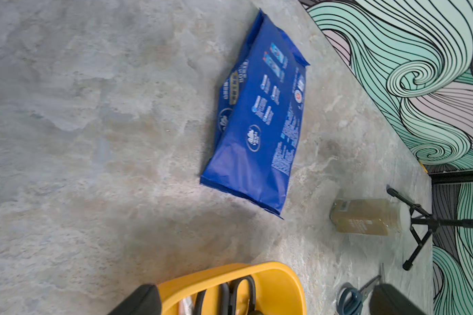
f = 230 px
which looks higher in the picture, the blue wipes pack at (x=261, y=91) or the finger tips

The blue wipes pack at (x=261, y=91).

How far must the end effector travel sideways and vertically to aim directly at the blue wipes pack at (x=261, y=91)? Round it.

Left by 0 centimeters / up by 4 centimeters.

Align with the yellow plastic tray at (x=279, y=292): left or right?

Right.

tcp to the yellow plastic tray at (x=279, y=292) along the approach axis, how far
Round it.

Approximately 9 centimeters.

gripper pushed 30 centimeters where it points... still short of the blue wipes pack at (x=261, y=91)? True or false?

False.

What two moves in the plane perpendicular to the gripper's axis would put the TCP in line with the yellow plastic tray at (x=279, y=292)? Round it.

Right by 2 centimeters / down by 13 centimeters.

